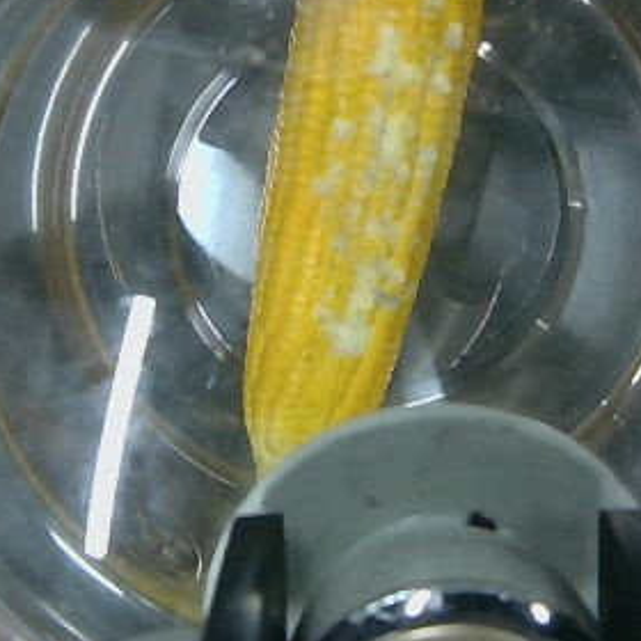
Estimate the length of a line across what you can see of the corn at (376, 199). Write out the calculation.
True span ≈ 4.7 cm
Edges: (269, 179), (440, 211)
Span in pixels = √((440 − 269)² + (211 − 179)²) = 174 px
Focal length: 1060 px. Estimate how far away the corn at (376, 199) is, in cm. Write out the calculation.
Depth = focal length × true span ÷ span in pixels = 1060 × 4.7 ÷ 174 = 28.6 cm
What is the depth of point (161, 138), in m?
0.269
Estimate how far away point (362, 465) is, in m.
0.158
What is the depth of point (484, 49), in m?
0.292
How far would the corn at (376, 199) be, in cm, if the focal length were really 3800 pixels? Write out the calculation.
Depth = focal length × true span ÷ span in pixels = 3800 × 4.7 ÷ 174 = 102.6 cm
